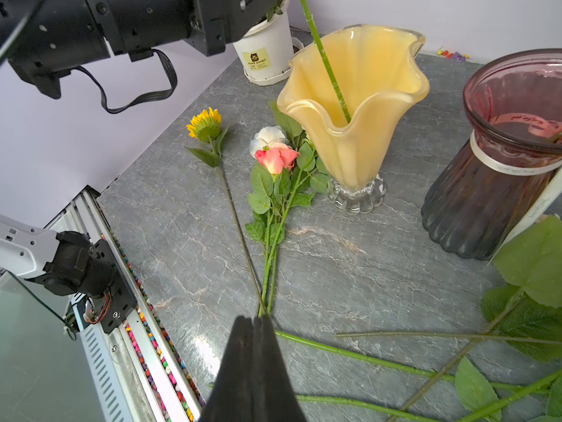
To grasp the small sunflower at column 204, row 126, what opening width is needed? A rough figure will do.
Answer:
Approx. 8 centimeters.
